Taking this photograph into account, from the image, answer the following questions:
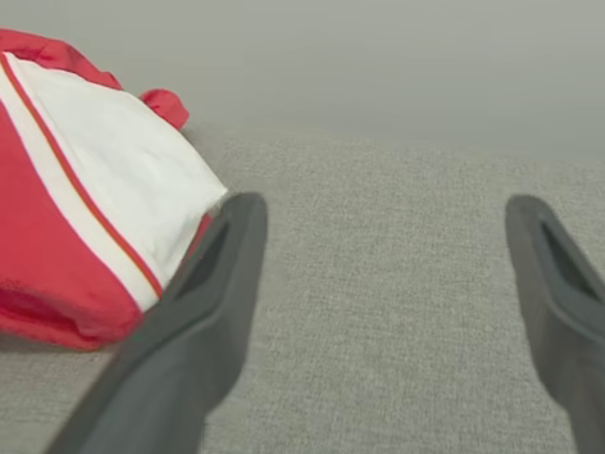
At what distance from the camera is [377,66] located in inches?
28.10

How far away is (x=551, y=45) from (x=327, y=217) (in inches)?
16.64

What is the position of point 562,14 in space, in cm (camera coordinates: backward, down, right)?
(-61.8, -22.3, 27.3)

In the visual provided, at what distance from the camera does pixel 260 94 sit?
78.0 centimetres

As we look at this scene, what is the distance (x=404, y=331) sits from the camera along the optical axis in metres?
0.281

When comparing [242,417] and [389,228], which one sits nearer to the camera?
[242,417]

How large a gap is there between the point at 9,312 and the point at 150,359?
0.232 metres

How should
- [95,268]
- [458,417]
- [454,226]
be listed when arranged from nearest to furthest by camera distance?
[458,417] < [95,268] < [454,226]

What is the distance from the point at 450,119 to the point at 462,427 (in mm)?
539

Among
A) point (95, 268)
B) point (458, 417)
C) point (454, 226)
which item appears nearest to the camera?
point (458, 417)

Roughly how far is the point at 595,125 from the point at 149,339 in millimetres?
705

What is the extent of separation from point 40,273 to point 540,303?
237 mm

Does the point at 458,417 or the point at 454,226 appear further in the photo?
the point at 454,226

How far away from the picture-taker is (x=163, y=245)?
0.963 feet

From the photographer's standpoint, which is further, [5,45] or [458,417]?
[5,45]

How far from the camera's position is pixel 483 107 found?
2.311ft

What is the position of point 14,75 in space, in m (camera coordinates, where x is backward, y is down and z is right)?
(-0.326, -0.075, -0.139)

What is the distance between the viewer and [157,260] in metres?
0.287

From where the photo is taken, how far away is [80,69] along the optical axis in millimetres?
390

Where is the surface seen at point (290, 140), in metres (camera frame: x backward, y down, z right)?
(-0.438, -0.059, -0.007)

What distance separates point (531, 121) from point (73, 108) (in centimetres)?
53.2

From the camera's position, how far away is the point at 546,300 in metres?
0.077

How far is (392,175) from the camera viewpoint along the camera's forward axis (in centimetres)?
39.3
